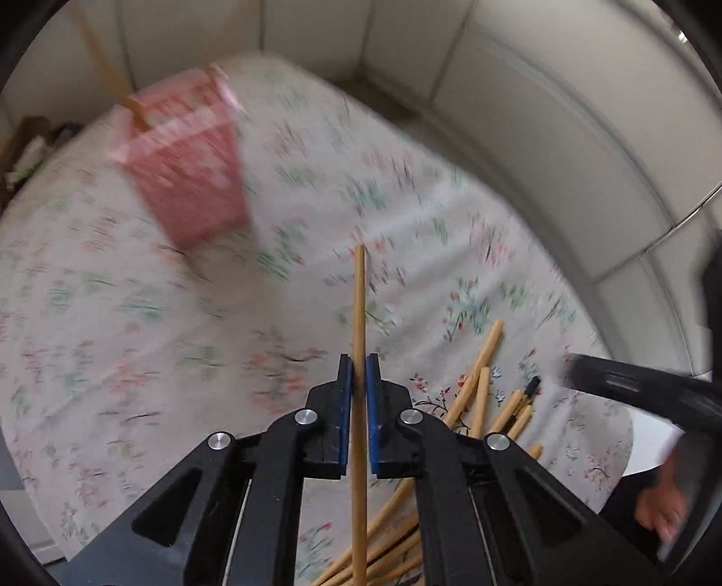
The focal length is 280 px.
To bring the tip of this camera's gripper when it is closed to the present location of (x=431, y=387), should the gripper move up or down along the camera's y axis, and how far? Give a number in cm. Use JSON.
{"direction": "down", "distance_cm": 2.5}

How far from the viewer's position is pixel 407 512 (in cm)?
13.4

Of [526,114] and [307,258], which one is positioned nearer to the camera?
[307,258]

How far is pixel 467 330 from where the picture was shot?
191mm

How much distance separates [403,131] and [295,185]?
725 mm

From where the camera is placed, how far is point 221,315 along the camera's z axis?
166 millimetres

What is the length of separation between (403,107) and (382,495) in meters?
1.07

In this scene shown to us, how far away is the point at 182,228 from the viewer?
0.17 m

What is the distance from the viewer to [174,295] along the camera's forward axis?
0.16 m

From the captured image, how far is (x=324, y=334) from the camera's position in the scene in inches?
6.83

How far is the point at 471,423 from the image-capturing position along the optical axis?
0.17 m

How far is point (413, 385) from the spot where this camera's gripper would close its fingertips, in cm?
5.7

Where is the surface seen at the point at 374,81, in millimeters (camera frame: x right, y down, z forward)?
(53, -838, 855)

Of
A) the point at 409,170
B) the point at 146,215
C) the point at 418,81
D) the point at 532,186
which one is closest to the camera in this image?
the point at 146,215

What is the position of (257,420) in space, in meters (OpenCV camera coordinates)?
(-0.061, 0.075, 0.145)

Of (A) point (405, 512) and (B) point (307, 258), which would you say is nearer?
(A) point (405, 512)

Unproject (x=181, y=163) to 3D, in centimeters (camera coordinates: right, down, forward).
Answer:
(-11.1, -8.2, 13.1)

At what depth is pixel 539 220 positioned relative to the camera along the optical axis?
0.66 meters

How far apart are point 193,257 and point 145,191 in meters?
0.06

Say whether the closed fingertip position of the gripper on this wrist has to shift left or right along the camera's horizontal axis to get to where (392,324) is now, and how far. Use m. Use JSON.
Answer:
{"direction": "right", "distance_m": 0.021}

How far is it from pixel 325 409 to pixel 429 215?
0.623 feet

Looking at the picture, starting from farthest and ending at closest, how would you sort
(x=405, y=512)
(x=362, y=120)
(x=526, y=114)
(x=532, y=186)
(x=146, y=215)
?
(x=532, y=186) → (x=526, y=114) → (x=362, y=120) → (x=146, y=215) → (x=405, y=512)

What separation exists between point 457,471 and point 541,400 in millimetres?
176

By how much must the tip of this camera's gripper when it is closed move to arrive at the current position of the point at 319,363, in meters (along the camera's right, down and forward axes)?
(-0.025, 0.007, 0.036)

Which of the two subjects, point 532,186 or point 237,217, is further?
point 532,186

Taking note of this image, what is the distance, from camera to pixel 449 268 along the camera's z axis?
0.21 meters

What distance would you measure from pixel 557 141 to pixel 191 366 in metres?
0.80
